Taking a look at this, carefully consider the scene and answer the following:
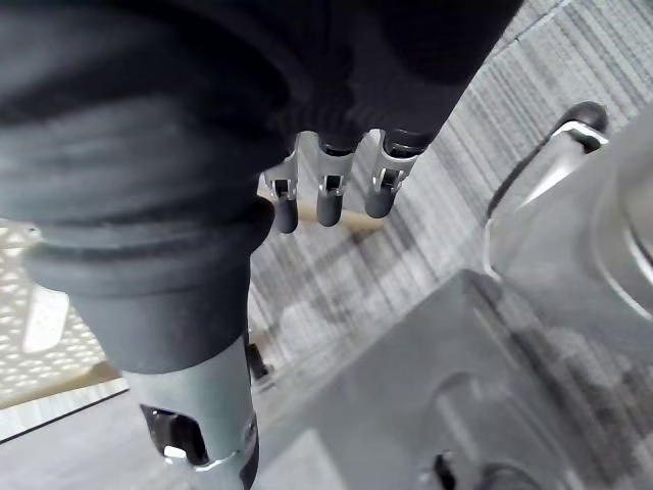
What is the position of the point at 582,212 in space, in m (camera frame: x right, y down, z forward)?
(0.146, -0.024, 0.168)

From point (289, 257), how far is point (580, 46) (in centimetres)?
62.8

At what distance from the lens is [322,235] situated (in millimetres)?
690

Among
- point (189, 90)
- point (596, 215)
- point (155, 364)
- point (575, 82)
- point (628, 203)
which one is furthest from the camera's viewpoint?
point (575, 82)

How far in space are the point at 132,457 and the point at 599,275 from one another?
672 mm

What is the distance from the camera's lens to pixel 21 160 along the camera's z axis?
38 mm

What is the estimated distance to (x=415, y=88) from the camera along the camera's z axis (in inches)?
2.75

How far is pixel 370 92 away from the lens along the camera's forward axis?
0.068 meters

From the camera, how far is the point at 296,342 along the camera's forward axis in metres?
0.775

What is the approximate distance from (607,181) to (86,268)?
206 mm

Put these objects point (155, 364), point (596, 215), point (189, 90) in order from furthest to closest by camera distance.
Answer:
point (596, 215), point (155, 364), point (189, 90)

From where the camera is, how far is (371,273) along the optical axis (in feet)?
2.106

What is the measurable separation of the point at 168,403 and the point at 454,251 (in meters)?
0.566

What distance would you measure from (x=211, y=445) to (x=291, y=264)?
0.677m

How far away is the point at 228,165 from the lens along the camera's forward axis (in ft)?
0.157

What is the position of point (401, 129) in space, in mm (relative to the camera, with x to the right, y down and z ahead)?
(24, -36, 87)

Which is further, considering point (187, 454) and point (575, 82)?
point (575, 82)

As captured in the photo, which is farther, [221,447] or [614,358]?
[614,358]

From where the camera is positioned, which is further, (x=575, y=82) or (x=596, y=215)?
(x=575, y=82)

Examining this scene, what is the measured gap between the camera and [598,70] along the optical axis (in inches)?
16.87

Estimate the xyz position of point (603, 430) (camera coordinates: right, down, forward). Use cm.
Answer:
(46.1, 27.7, 48.2)

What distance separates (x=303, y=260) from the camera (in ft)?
2.386

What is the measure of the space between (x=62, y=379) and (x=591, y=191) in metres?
0.491
